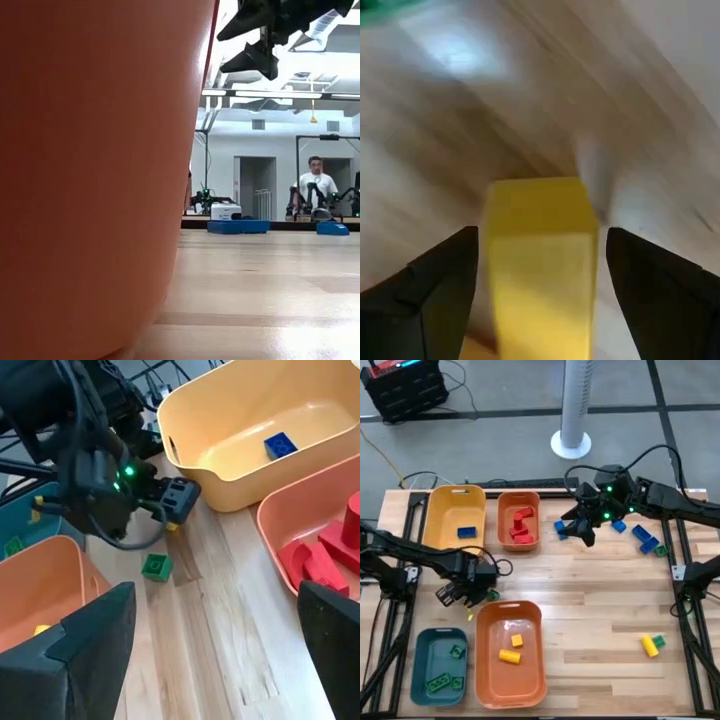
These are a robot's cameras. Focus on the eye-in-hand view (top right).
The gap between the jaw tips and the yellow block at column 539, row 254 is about 2 centimeters.
